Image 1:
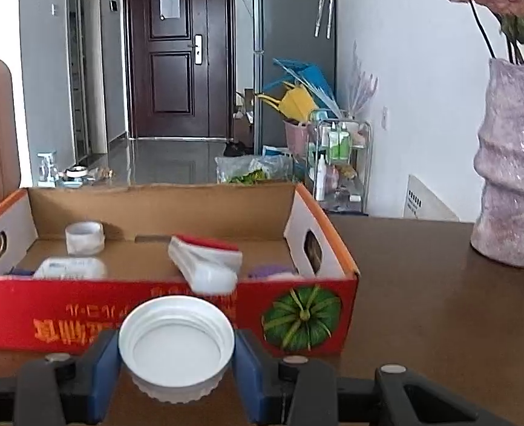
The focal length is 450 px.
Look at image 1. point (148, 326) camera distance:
0.14 m.
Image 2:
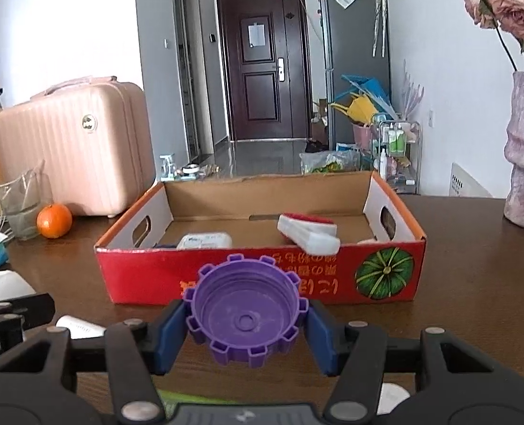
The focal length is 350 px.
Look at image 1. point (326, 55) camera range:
2.92 m.
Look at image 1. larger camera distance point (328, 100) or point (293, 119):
Point (293, 119).
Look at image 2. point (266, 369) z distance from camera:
0.27 m.
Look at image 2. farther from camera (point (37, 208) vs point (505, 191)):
Point (505, 191).
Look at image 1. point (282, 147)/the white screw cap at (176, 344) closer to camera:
The white screw cap at (176, 344).
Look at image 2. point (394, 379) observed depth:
0.24 m.
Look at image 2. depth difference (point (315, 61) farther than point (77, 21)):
1.91 m.
